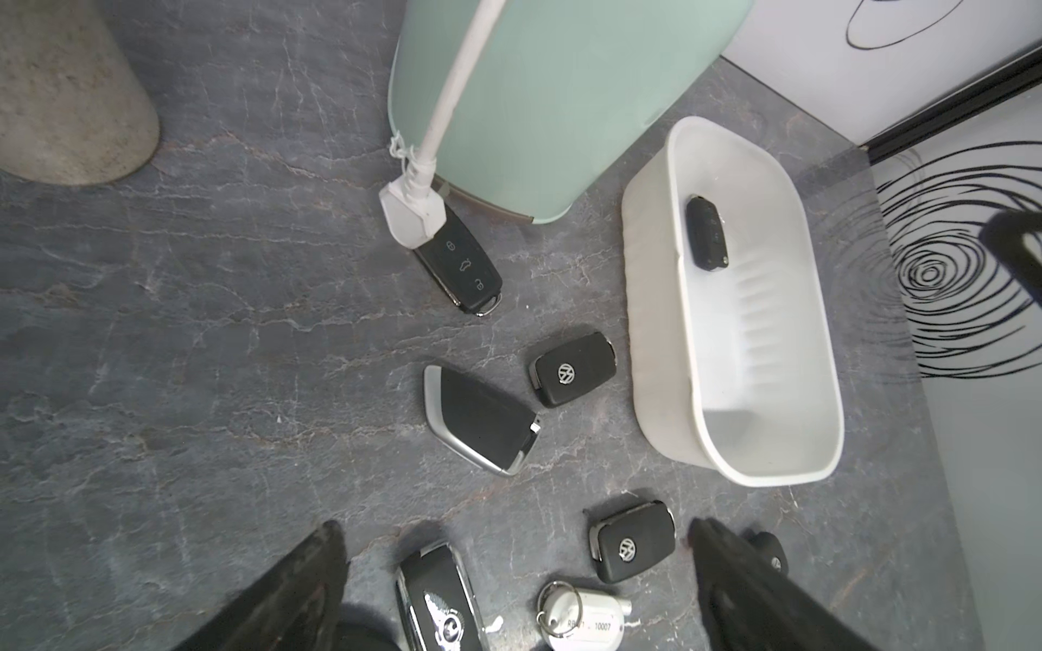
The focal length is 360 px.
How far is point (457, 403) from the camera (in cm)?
20.4
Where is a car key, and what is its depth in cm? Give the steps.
Position in the image: (453, 259)
Opposite edges: (438, 282), (482, 247)
Size in the image = sqrt((482 - 438)**2 + (282 - 247)**2) = 56 px
Real size ~ 3.4 cm
Depth = focal length * real size / size in the image = 360 * 3.4 / 56 = 21.9 cm
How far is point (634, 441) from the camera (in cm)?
26.7
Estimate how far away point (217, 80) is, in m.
0.196
